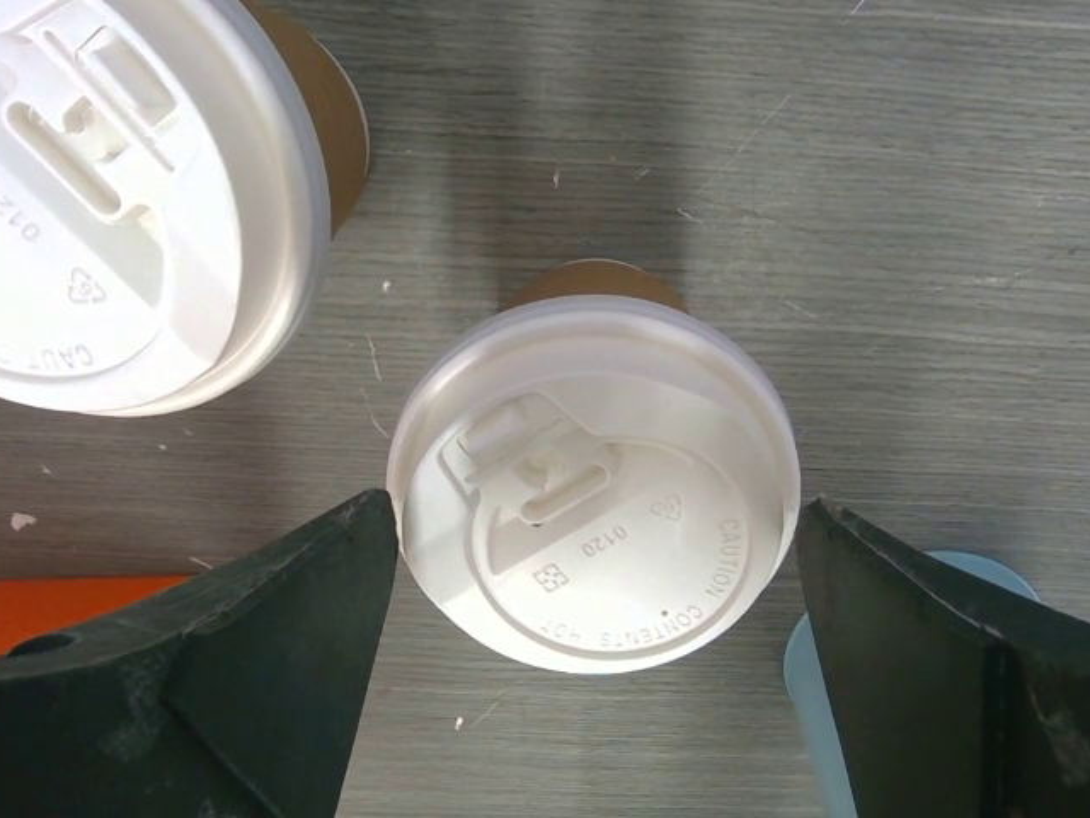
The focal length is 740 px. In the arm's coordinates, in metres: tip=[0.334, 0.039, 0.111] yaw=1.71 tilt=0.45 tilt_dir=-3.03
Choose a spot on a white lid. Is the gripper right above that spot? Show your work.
White lid: pixel (595, 459)
Where the gripper would land: (594, 507)
Error right in the picture ≈ 0.001 m
Error up in the picture ≈ 0.014 m
Picture right, in the arm's axes = (cos(yaw), sin(yaw)) = (cos(1.71), sin(1.71)) = (-0.139, 0.990)
Picture up, in the arm's axes = (-sin(yaw), cos(yaw)) = (-0.990, -0.139)
Move = error right × picture right + error up × picture up = 0.001 × (-0.139, 0.990) + 0.014 × (-0.990, -0.139) = (-0.014, -0.001) m
Target = tip + move = (0.334, 0.039) + (-0.014, -0.001) = (0.320, 0.038) m
Distance to move = √((-0.014)² + (-0.001)²) = 0.014 m
Lined up (within 0.02 m)? 0.014 < 0.02, so yes
